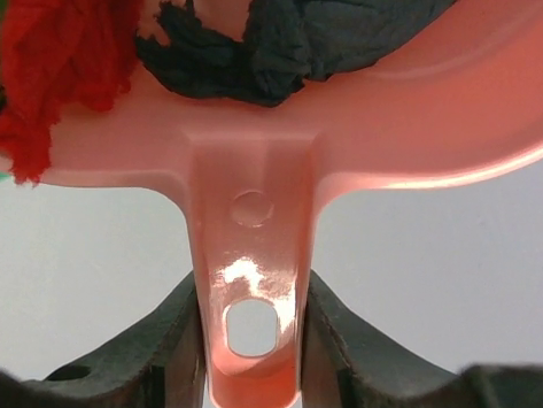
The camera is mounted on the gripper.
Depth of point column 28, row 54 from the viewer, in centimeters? 7.6 cm
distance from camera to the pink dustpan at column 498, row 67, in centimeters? 9.8 cm
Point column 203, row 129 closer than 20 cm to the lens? Yes
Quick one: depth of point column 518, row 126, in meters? 0.092 m
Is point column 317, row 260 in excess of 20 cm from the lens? Yes
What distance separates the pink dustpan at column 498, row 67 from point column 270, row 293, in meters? 0.065 m
